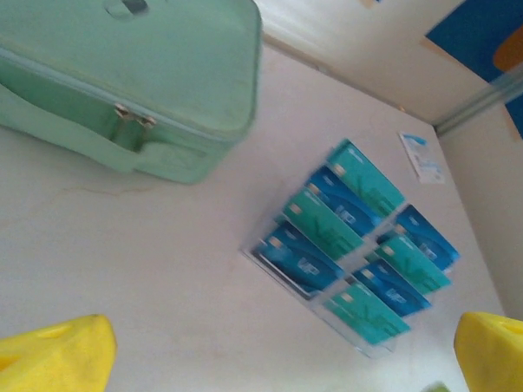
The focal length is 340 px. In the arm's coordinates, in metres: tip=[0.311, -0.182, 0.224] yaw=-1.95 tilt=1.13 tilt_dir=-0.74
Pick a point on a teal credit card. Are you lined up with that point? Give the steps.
Teal credit card: at (357, 306)
Going straight down, the gripper lands at: (108, 382)
Gap right in the picture ≈ 0.224 m
Gap up in the picture ≈ 0.080 m
Picture right, in the arm's axes = (cos(yaw), sin(yaw)) = (cos(-1.95), sin(-1.95)) = (-0.370, -0.929)
Picture up, in the arm's axes = (-sin(yaw), cos(yaw)) = (0.929, -0.370)
Move = gap right × picture right + gap up × picture up = 0.224 × (-0.370, -0.929) + 0.080 × (0.929, -0.370) = (-0.009, -0.238) m
New position = tip + move = (0.311, -0.182) + (-0.009, -0.238) = (0.302, -0.420) m
Length of the move = √((-0.009)² + (-0.238)²) = 0.238 m
Lined up (within 0.02 m)? 0.238 ≥ 0.02, so no
